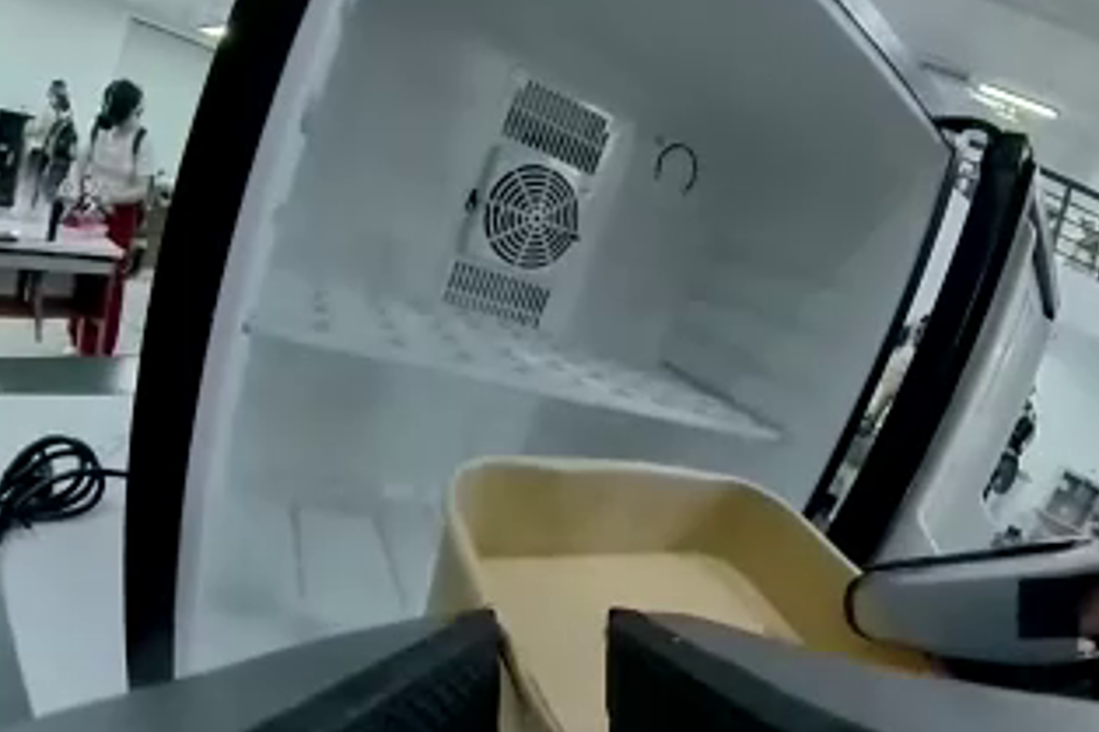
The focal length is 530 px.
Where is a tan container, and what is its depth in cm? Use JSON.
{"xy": [551, 544], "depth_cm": 17.7}
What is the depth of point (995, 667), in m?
0.12
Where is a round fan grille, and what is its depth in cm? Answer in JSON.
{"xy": [533, 204], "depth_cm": 40.1}
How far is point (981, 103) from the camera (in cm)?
434.0
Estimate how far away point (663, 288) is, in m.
0.49
